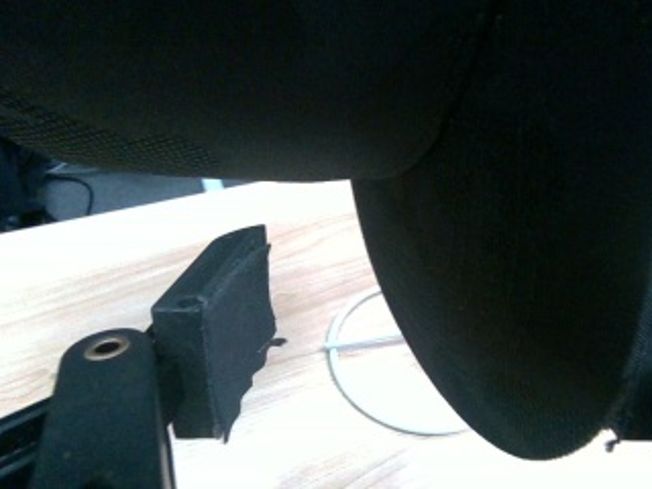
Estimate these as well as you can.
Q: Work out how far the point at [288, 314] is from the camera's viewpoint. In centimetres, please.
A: The distance from the camera to the point at [288, 314] is 35.6 centimetres.
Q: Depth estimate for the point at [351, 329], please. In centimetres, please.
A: The point at [351, 329] is at a depth of 34.1 centimetres.
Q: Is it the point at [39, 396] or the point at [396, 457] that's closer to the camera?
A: The point at [39, 396] and the point at [396, 457] differ in depth, and the closer of them is the point at [396, 457].
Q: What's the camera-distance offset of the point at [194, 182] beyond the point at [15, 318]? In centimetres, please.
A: In this image, the point at [194, 182] is behind the point at [15, 318] by roughly 130.6 centimetres.
